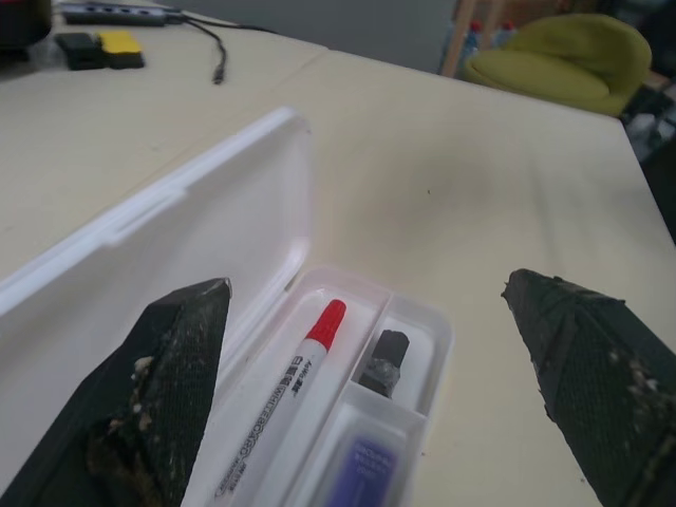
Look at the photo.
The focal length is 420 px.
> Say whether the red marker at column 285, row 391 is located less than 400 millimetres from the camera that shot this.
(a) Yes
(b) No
a
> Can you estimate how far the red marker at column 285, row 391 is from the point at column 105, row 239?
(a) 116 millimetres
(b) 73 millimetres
a
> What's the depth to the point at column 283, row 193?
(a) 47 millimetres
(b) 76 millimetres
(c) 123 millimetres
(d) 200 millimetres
d
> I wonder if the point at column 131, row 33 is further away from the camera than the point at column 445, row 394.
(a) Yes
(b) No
a
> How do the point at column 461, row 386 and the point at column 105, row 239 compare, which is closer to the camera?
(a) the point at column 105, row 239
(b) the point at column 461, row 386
a
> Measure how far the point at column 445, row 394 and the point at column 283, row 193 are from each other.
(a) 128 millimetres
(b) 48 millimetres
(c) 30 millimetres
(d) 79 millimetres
a
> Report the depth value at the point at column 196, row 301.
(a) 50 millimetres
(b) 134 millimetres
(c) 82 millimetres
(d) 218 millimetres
c
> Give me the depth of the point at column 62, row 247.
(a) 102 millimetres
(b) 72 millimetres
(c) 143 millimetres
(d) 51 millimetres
a
